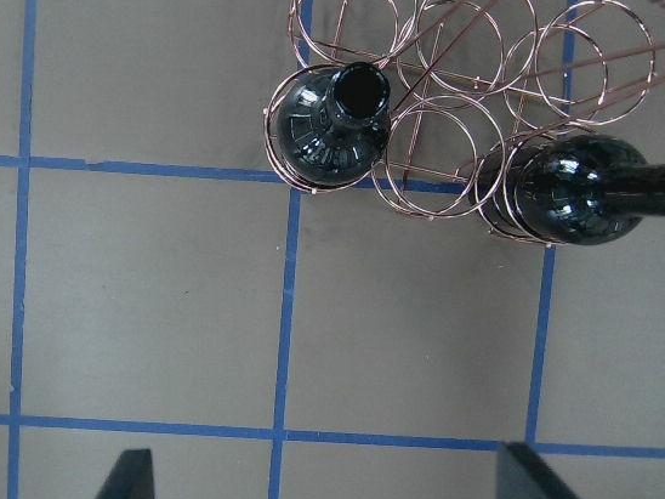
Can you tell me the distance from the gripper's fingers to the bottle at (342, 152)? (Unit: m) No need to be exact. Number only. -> 0.21
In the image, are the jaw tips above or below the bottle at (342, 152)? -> below
